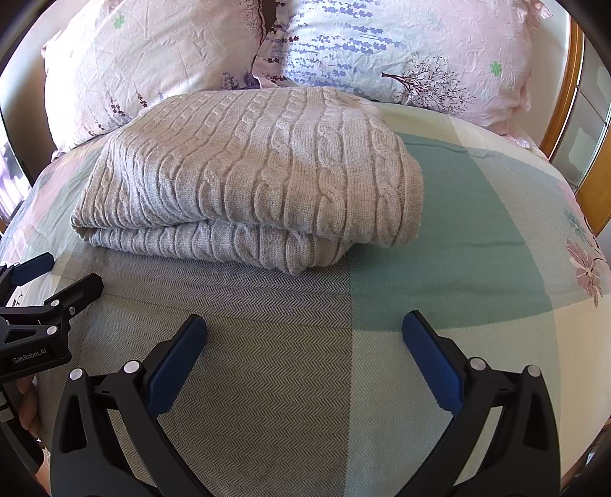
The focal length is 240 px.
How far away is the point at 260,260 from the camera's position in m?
0.11

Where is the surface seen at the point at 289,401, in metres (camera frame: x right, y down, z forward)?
(-0.007, 0.068, 0.093)

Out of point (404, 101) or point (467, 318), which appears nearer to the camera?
point (467, 318)

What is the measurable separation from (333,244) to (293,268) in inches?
0.88

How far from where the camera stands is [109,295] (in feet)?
0.40

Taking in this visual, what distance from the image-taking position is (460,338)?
10.0cm

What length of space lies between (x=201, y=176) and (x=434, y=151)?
0.20 meters

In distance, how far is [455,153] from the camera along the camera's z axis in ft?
0.61

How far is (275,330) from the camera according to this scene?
0.11 metres

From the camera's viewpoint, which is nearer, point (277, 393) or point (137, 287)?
point (277, 393)

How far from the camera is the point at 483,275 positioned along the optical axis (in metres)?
0.12

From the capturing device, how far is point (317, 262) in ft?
0.36

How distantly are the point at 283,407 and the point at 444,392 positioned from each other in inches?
2.73

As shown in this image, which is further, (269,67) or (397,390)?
(269,67)

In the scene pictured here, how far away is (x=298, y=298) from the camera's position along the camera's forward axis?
119 mm

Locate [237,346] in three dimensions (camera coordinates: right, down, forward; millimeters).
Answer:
(-33, 46, 108)

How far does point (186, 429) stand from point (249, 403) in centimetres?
3.9

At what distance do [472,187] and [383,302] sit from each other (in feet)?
0.45

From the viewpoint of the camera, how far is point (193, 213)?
3.96 inches

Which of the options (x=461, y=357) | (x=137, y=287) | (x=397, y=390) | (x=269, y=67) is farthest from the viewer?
(x=269, y=67)

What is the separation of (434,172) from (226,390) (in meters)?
0.21

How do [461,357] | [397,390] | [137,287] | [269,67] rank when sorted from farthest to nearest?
[269,67], [137,287], [397,390], [461,357]

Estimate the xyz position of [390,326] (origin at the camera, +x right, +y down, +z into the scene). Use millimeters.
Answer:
(43, 37, 109)
